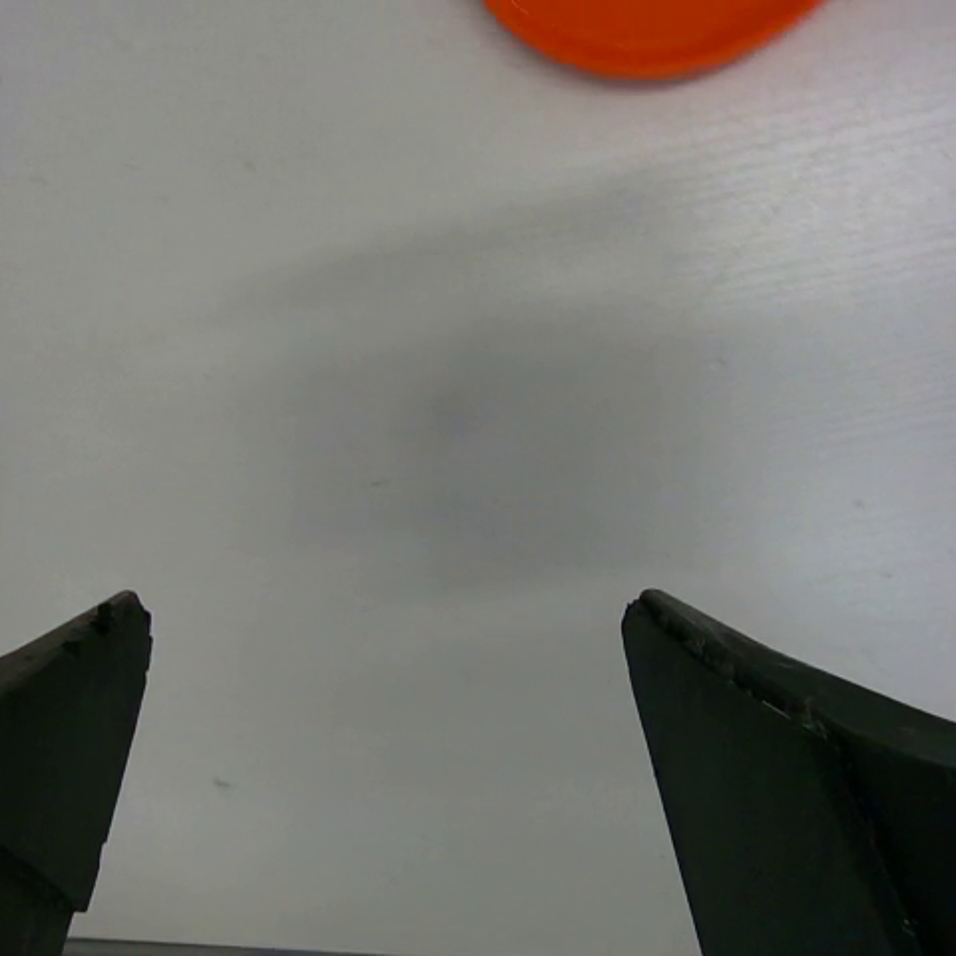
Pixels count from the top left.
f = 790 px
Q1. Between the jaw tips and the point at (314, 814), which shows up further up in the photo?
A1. The jaw tips.

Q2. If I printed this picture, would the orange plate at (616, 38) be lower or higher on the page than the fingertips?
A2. Higher.

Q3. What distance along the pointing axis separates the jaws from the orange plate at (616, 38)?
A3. Approximately 21.1 cm.

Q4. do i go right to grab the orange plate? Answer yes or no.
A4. Yes.

